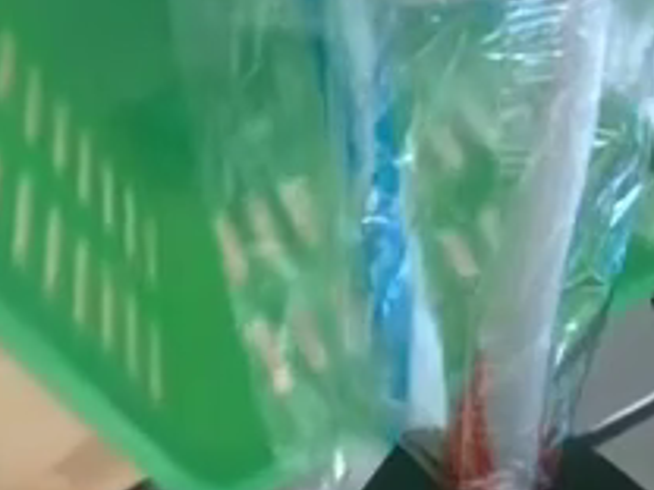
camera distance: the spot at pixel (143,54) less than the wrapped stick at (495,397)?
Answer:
Nope
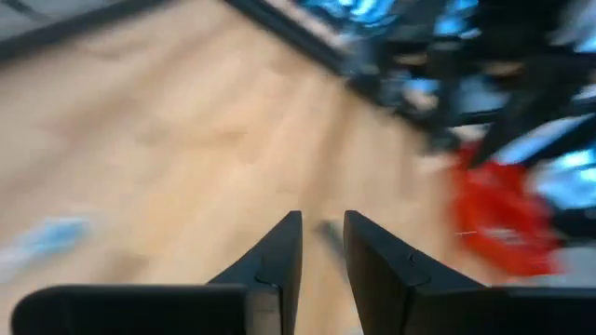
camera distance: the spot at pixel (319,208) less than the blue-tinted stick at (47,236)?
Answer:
Nope
